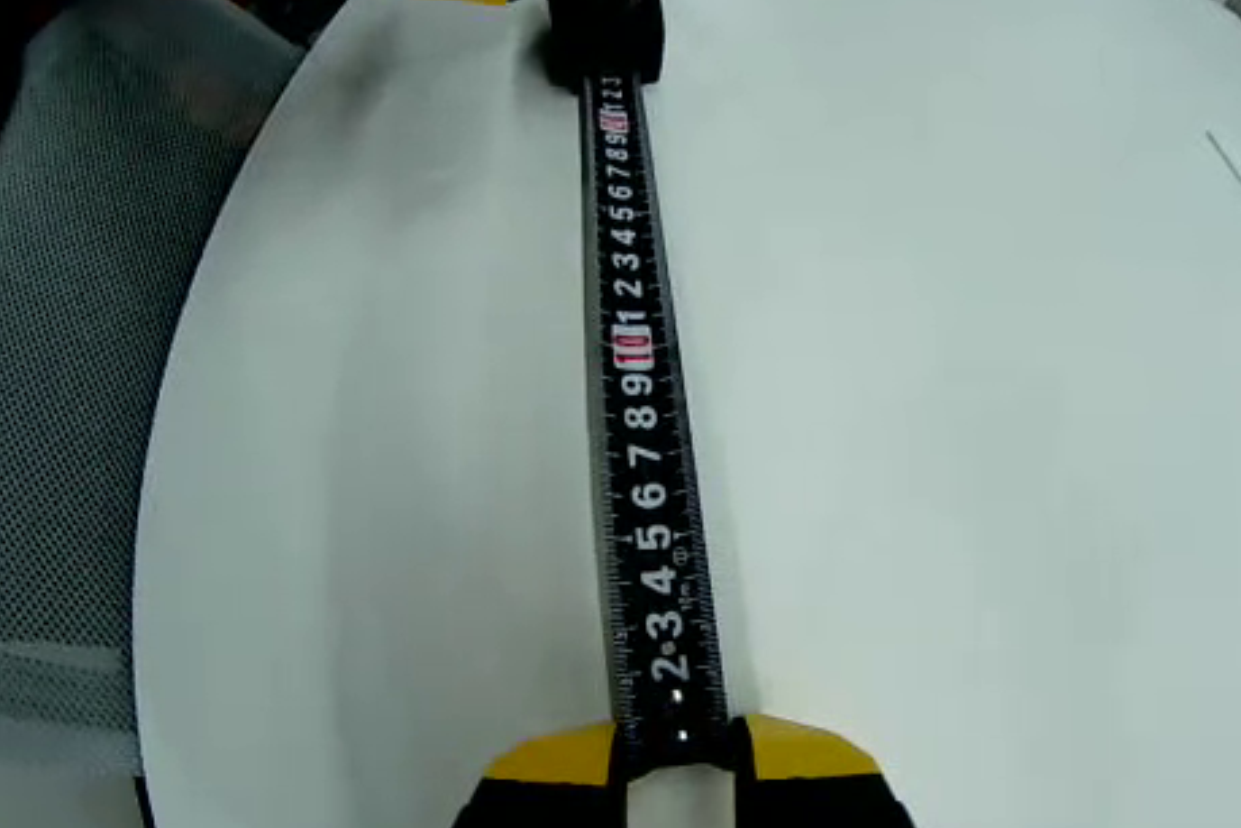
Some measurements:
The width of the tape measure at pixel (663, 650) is 2 centimetres.
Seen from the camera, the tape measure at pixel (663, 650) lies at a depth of 11 centimetres.
